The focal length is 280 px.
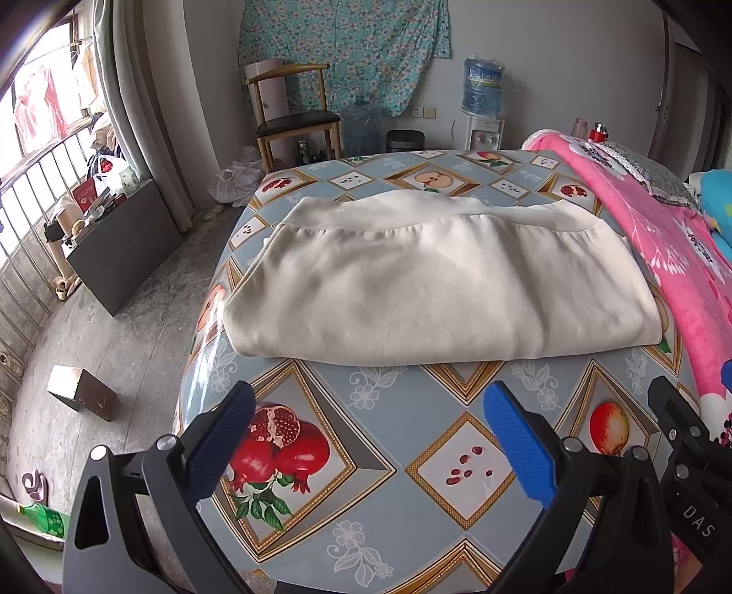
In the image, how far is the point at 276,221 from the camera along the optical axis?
393mm

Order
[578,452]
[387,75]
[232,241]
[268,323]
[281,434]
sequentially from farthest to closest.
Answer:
[387,75], [232,241], [268,323], [281,434], [578,452]

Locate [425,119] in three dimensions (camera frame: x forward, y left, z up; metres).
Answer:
(1.583, -0.407, 1.291)

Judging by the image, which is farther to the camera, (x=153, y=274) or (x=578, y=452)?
(x=153, y=274)

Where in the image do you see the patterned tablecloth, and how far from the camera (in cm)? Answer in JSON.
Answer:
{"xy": [376, 457], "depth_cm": 18.5}

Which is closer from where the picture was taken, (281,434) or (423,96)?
(281,434)

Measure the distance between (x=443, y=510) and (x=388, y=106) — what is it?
1.98 m

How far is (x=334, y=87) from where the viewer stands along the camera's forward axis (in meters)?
1.42

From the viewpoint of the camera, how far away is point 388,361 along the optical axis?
21.5cm

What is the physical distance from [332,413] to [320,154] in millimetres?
1880

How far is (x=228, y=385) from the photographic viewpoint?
228mm

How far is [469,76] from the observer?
119.5 cm

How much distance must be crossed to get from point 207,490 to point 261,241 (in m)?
0.35

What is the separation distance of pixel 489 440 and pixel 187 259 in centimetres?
138.2

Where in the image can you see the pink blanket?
(664, 238)

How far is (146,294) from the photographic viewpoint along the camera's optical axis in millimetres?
1010

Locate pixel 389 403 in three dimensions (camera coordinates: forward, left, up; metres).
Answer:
(0.213, -0.018, -0.076)

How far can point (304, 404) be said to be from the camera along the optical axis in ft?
0.71

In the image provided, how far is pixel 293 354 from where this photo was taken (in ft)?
0.72
